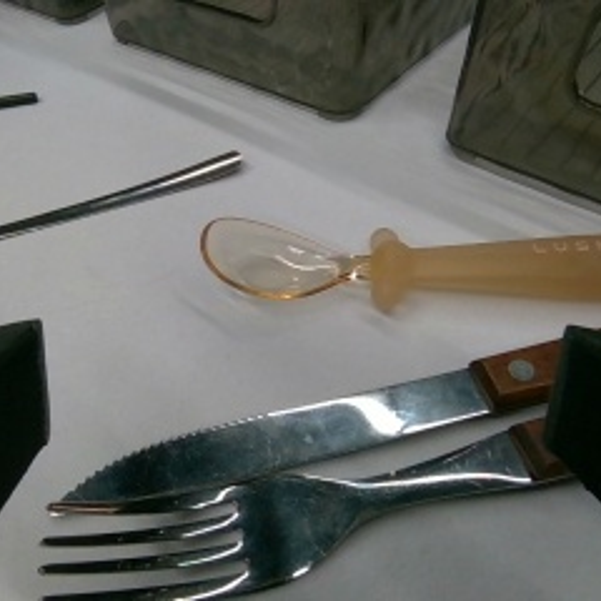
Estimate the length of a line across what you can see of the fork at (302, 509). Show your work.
Real span ≈ 2.0 cm
Opposite edges: (296, 473), (313, 567)
Span in the image = √((313 − 296)² + (567 − 473)²) = 96 px
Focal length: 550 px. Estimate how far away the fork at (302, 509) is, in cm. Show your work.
Depth = focal length × real span ÷ span in the image = 550 × 2.0 ÷ 96 = 11.5 cm
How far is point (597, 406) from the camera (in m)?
0.07
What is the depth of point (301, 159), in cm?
20.5
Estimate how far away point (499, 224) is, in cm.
17.4
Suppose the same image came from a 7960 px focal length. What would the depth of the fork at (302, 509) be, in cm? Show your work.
Depth = focal length × real span ÷ span in the image = 7960 × 2.0 ÷ 96 = 165.8 cm
